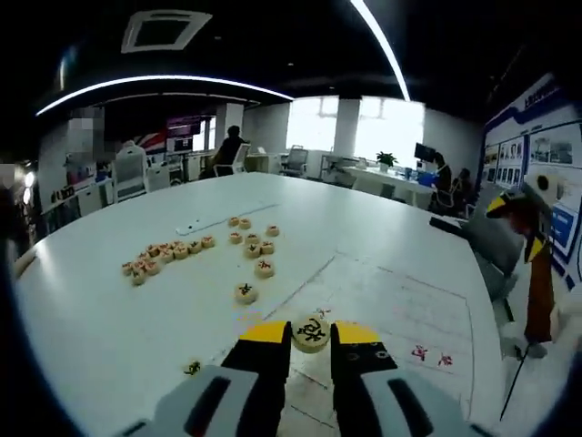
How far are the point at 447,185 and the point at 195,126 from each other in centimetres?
443.2

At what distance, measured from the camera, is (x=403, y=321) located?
191mm

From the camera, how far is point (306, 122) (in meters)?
4.922

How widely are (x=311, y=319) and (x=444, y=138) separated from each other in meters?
5.011

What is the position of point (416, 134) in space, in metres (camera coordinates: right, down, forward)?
(2.662, -2.396, 3.512)

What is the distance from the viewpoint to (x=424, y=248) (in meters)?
0.374

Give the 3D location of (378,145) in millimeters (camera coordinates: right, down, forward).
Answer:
(1838, -2233, 4125)

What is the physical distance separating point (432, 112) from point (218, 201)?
197.65 inches

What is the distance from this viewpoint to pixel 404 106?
342.2cm

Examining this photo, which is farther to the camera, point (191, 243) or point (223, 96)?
point (223, 96)

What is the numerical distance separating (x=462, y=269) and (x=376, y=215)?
1.002ft

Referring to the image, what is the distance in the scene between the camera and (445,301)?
0.712 feet

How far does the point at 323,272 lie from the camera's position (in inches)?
10.87

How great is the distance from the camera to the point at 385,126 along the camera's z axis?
3.873 meters

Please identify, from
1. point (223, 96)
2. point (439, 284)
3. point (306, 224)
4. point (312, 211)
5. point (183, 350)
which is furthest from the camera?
point (223, 96)

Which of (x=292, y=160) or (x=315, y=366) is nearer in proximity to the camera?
(x=315, y=366)

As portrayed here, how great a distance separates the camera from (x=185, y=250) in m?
0.270

